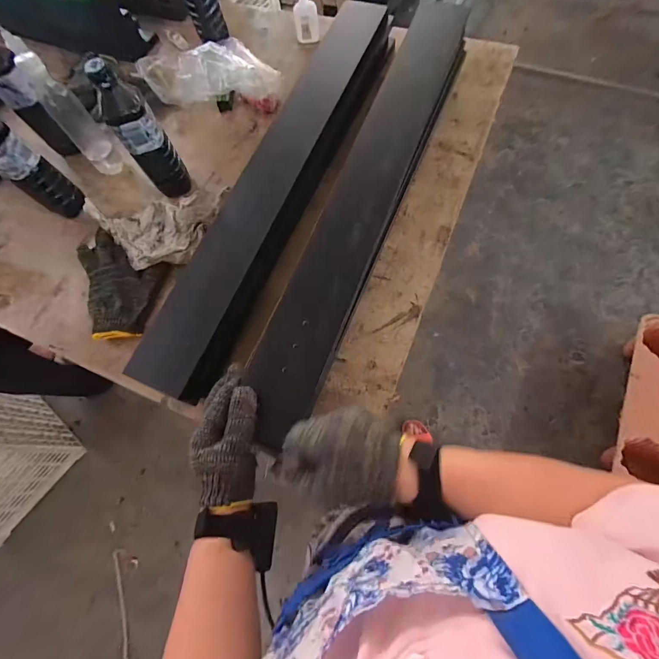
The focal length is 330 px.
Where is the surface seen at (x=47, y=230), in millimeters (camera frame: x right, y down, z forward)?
(-509, -179, 611)

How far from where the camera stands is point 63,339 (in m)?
0.527

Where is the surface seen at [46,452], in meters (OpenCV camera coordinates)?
(-0.869, 0.379, 1.033)

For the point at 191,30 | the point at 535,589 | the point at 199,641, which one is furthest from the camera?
the point at 191,30

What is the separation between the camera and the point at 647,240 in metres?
1.257

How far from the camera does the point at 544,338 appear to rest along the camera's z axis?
1193 millimetres

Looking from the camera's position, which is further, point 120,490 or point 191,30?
point 120,490

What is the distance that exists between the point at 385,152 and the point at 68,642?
1.561 metres

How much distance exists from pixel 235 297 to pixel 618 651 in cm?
44.5

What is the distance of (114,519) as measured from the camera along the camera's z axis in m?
1.077

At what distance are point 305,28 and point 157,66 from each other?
31.1 cm

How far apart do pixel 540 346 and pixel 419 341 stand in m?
0.437

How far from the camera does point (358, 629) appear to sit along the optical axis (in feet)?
0.638

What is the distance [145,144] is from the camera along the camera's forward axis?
509 mm

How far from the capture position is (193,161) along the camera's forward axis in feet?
2.090

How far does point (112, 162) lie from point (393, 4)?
2020 millimetres

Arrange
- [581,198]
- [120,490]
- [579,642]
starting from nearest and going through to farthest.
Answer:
[579,642] < [120,490] < [581,198]

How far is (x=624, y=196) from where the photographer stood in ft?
4.431

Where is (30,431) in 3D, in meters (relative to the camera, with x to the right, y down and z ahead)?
(-0.875, 0.299, 0.987)

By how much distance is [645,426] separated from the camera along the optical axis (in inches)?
38.80

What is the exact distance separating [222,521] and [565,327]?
1273mm

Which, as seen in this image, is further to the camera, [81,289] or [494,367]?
[494,367]

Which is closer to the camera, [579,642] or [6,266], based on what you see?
[579,642]
